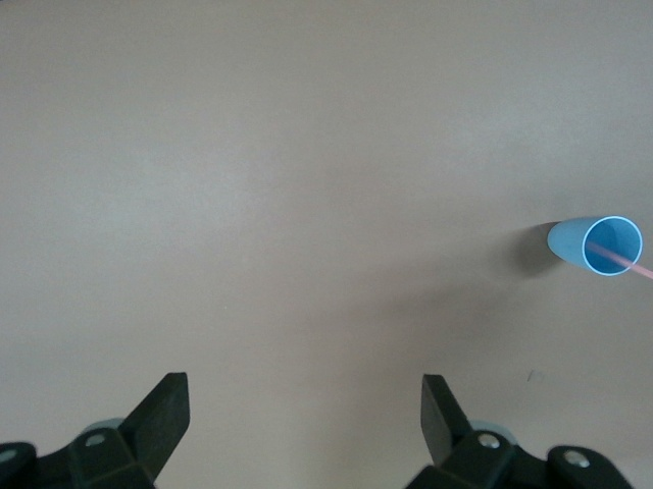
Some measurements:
- Compare the depth of the cup near (575, 241) and the spot at (449, 356). Which is farther? Answer in a sentence.
- As for the cup near (575, 241) and the spot at (449, 356), the farther away is the spot at (449, 356).
- How far are the cup near (575, 241) and the spot at (318, 358) from each other? Answer in a sentence.
- A straight line from the cup near (575, 241) to the spot at (318, 358) would be 40.6 cm long.
- depth of the spot at (369, 185)
Answer in a sentence.
- Looking through the camera, the spot at (369, 185) is about 59.7 cm away.
- Find the depth of the spot at (388, 261). Answer in a sentence.
- Along the camera's viewing axis, the spot at (388, 261) is 61.1 cm out.
- Tell me the distance between the camera and the spot at (227, 279). Answer in a sentence.
- The spot at (227, 279) has a depth from the camera of 60.9 cm.
- What's the as-the-crow-flies distance from the spot at (449, 356) to the spot at (71, 369)? Answer in a sentence.
- The spot at (449, 356) and the spot at (71, 369) sit about 60.0 cm from each other.
- How far apart are the spot at (388, 261) and the spot at (227, 279) in real space, point to point? Answer in a sentence.
- The spot at (227, 279) lies at a distance from the spot at (388, 261) of about 25.0 cm.
- The spot at (318, 358) closer than 40 cm to the lens? Reply YES or NO.
- NO
